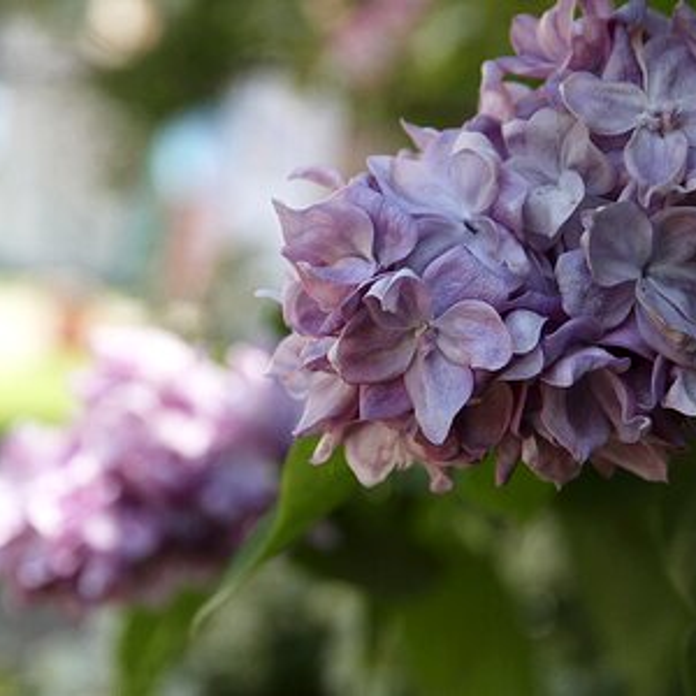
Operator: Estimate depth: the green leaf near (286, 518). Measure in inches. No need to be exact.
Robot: Estimated at 16 in.
